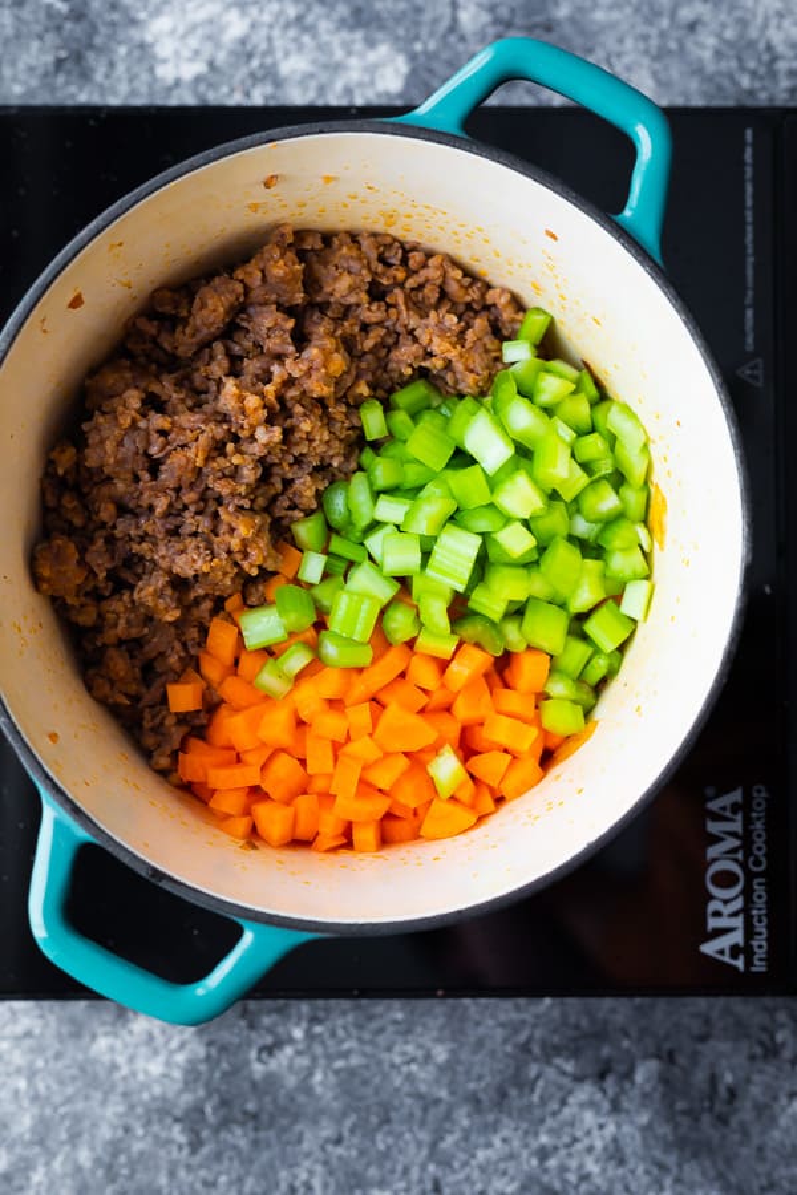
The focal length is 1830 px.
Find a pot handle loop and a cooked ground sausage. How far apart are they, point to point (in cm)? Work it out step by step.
Pot handle loop: pixel (116, 967), depth ~ 56.3 cm
Cooked ground sausage: pixel (237, 440), depth ~ 59.4 cm
Offset across the image ~ 16.9 cm
Depth offset = 59.4 - 56.3 = 3.1 cm
Total distance = sqrt(offset across the image**2 + depth offset**2) = sqrt(16.9**2 + 3.1**2) = 17.2 cm
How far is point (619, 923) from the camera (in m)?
0.655
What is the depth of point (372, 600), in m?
0.607
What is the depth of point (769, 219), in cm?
65.7
